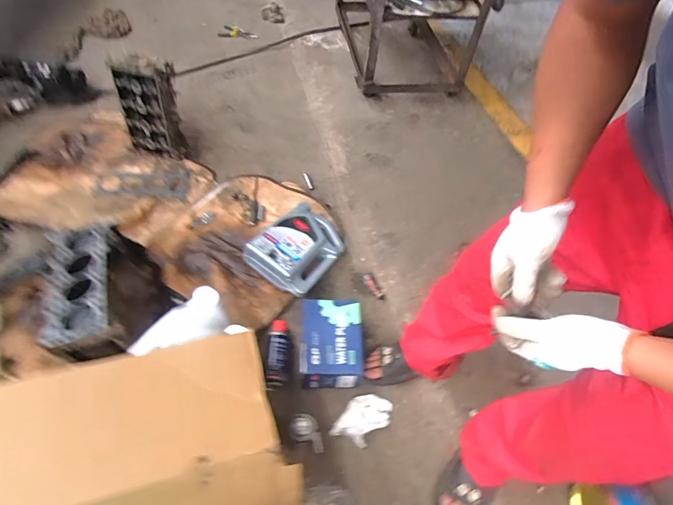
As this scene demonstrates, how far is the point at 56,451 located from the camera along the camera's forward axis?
644 mm

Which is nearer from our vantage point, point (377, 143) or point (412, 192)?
point (412, 192)

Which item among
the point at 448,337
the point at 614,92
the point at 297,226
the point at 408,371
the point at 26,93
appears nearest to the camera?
the point at 614,92

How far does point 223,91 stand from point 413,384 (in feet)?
5.051

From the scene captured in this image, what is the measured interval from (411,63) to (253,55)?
0.822 m

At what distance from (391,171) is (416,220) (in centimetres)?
27.5

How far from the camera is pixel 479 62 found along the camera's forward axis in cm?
214.2

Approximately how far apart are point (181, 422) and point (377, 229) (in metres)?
0.876

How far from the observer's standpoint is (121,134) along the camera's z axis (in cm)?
152.8

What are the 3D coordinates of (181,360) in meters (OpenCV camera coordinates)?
(-0.313, 0.218, 0.785)

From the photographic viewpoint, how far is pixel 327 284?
1.271 meters

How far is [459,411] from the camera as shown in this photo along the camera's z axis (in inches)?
40.80

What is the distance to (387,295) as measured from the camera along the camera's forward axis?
4.058 feet

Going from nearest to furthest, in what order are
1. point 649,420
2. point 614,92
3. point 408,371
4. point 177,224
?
point 614,92
point 649,420
point 408,371
point 177,224

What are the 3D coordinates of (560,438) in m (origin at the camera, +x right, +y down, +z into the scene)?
(0.343, 0.285, 0.596)

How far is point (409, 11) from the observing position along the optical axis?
1.482 m

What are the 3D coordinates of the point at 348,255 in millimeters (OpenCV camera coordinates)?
(42, 11, 1327)

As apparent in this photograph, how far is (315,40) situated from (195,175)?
109.6 centimetres

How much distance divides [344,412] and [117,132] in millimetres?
1350

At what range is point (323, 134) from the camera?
5.474 ft

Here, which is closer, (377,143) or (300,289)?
(300,289)

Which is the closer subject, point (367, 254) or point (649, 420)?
point (649, 420)

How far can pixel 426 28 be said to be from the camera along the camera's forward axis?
216.7cm
